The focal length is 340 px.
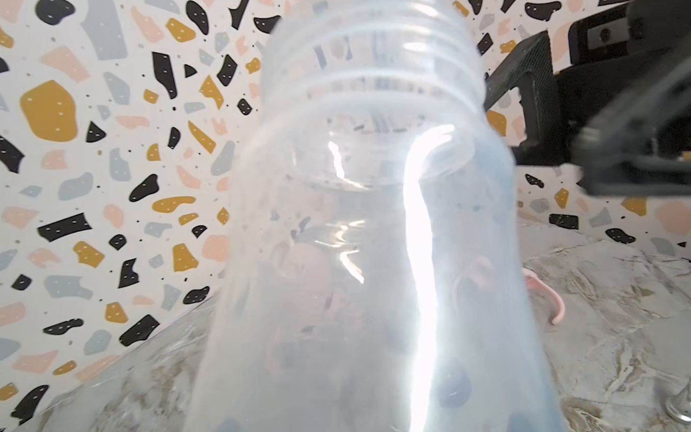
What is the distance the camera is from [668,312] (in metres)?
0.462

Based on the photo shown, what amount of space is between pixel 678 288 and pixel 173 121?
2.677 feet

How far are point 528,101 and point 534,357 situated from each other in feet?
0.520

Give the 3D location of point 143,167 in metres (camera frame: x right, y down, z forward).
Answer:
(-0.298, -0.065, 0.534)

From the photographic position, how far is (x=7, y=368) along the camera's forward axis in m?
0.471

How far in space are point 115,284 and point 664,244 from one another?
947 millimetres

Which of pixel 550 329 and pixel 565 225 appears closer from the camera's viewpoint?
pixel 550 329

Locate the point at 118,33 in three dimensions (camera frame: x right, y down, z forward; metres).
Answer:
(-0.292, -0.220, 0.476)

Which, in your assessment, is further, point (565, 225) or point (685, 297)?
point (565, 225)

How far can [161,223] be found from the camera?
0.571 metres

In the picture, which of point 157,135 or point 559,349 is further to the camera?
point 157,135

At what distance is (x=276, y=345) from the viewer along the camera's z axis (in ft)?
0.188

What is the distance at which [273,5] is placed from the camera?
0.618m

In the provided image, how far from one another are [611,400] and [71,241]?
2.358ft

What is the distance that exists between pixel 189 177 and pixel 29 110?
200 mm

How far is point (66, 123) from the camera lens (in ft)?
1.509

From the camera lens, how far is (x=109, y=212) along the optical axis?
1.693 feet

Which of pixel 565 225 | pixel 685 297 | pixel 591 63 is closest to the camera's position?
pixel 591 63

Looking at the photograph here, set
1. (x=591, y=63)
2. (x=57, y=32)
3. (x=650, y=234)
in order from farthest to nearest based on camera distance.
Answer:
(x=650, y=234) > (x=57, y=32) > (x=591, y=63)

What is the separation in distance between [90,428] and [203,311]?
199 mm

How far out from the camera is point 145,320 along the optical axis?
588 millimetres

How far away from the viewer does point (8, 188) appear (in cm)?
43.5

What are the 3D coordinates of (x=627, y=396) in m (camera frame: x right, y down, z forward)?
(0.337, 0.201, 0.377)
